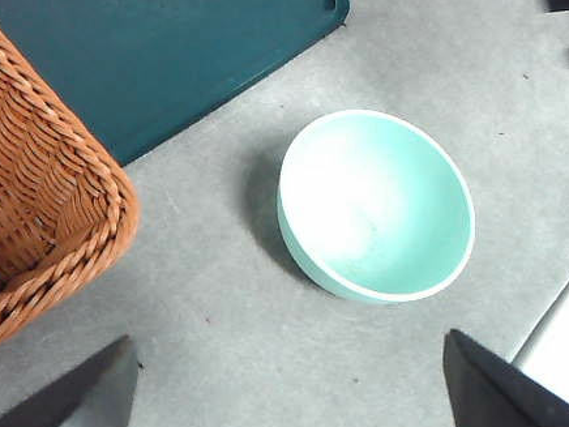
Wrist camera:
fingertips to the woven basket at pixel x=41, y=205, forward component along the tool axis only? A rough figure will do.
Approximately 19 cm.

Left or right: which way must the jaws travel to line up with the woven basket?
Left.

